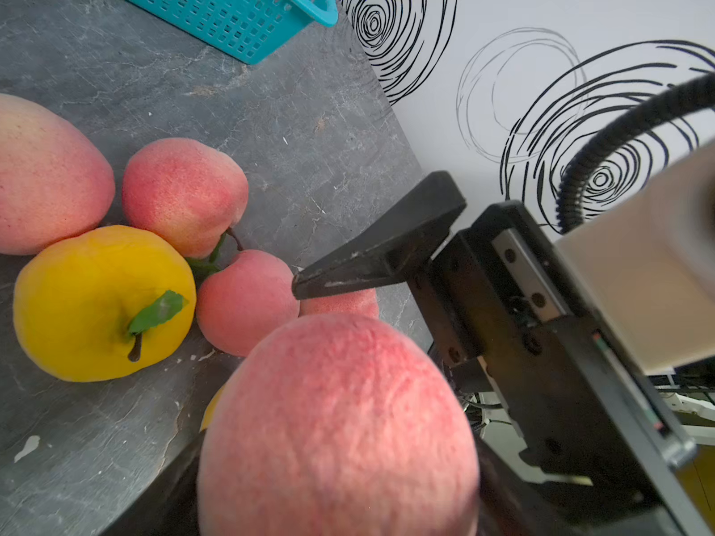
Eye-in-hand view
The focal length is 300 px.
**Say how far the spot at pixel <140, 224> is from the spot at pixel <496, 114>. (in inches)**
That's roughly 24.3 in.

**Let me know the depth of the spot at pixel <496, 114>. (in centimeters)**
58.5 cm, roughly.

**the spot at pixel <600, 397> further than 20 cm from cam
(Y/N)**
N

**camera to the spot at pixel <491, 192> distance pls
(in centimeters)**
I'd say 63.8 cm.

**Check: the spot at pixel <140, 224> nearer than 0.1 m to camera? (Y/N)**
N

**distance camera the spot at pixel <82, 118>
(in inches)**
Roughly 8.0 in from the viewpoint.

